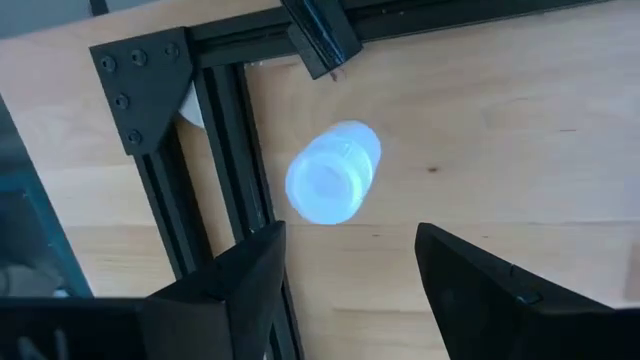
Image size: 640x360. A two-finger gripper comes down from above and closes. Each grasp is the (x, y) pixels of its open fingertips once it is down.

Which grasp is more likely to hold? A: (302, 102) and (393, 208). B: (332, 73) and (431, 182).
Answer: A

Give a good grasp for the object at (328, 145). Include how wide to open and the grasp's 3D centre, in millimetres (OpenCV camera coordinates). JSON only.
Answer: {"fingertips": [[291, 131], [385, 198]], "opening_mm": 55, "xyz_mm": [7, -8, 154]}

